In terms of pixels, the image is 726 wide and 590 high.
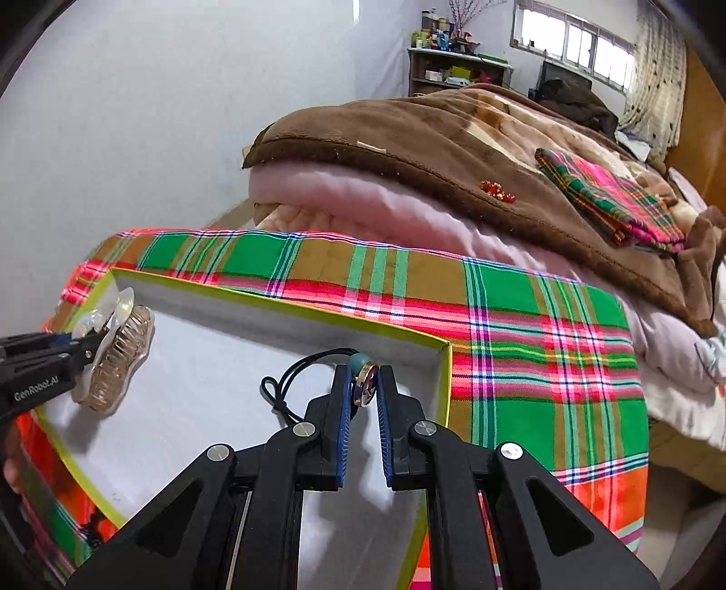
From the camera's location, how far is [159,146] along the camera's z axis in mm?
599

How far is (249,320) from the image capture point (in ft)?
0.52

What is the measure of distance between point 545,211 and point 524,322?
250 mm

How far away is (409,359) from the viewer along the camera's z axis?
0.14m

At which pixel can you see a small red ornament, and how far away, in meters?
[497, 190], 0.331 meters

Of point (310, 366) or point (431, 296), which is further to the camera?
point (431, 296)

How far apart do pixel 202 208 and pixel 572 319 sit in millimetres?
1096

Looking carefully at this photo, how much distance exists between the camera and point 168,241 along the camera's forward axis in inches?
9.03

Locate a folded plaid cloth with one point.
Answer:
(613,200)

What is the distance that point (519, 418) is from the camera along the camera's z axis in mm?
130

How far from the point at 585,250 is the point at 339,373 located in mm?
333

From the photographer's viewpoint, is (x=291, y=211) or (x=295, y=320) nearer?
(x=295, y=320)

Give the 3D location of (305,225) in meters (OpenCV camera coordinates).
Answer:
(-0.078, -0.113, 0.382)

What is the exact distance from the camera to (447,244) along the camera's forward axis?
11.85 inches

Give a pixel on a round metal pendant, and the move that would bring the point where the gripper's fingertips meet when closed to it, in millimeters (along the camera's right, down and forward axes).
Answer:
[366, 386], offset (2, 0, -7)

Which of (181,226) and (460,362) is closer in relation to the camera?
(460,362)

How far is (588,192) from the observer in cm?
33.4

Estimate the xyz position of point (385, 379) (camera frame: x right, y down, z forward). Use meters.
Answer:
(0.010, 0.029, 0.107)

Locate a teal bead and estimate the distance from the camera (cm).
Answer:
[357,361], 13.0 cm

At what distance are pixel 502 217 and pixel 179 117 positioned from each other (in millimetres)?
950

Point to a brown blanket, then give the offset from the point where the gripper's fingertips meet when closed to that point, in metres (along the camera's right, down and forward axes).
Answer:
(454, 136), offset (0.155, -0.316, 0.256)

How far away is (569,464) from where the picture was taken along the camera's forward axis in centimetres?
10.8
